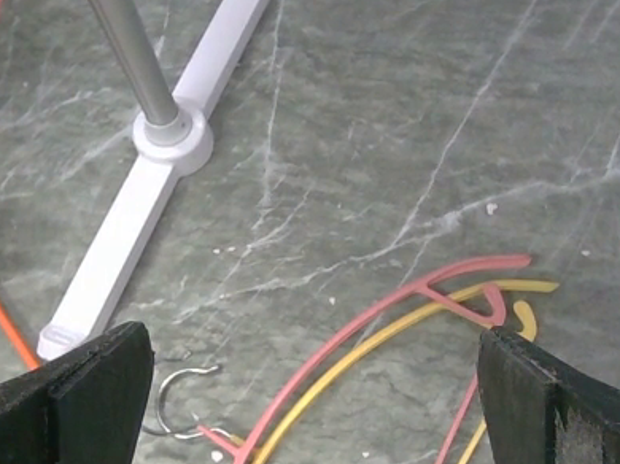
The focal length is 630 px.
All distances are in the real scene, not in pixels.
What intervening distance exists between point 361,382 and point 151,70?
25.0 cm

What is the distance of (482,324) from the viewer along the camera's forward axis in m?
0.435

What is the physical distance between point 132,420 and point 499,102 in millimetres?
448

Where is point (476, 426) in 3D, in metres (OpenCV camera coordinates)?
(0.111, 0.130, 0.408)

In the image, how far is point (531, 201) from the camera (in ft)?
1.555

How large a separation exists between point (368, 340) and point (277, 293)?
74mm

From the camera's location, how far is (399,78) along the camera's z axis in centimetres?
52.4

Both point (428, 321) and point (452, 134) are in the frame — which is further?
point (452, 134)

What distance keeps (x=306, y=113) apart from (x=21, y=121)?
9.08 inches

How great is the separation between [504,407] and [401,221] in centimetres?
35.5

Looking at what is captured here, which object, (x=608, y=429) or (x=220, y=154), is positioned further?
(x=220, y=154)

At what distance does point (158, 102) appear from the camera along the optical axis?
441mm

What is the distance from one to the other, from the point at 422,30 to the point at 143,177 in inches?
10.48

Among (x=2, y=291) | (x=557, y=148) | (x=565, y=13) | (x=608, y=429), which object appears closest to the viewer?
(x=608, y=429)

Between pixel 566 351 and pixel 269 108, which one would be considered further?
pixel 269 108

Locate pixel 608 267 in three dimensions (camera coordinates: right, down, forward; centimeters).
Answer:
(22.0, 2.6, 45.0)

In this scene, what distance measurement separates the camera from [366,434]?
410mm

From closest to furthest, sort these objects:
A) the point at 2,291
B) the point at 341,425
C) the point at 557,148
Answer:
the point at 341,425 < the point at 2,291 < the point at 557,148

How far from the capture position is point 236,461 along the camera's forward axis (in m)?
0.388

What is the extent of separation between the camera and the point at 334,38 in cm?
54.2

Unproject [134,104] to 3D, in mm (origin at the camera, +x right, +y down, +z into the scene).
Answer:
(-143, -104, 522)

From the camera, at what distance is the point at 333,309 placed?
44.6 centimetres

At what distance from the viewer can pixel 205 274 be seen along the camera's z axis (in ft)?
1.509
